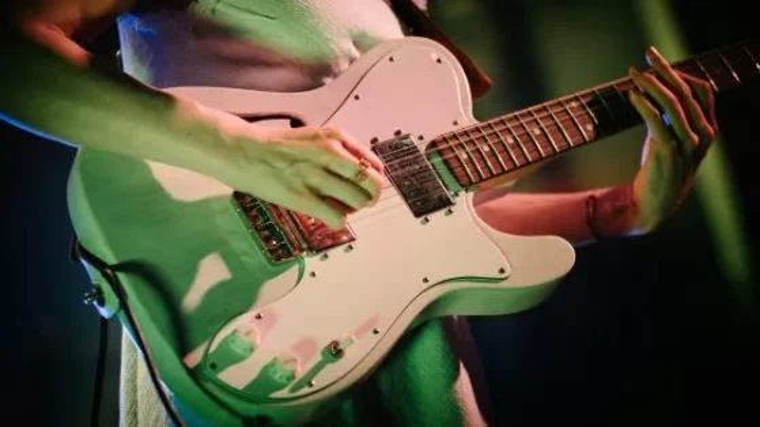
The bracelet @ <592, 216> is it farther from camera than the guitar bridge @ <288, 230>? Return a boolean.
true
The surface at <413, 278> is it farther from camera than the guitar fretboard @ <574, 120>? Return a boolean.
false
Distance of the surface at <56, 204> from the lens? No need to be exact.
79 centimeters
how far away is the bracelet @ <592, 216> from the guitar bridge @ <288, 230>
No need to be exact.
37 centimeters
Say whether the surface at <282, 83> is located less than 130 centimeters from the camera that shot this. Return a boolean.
true
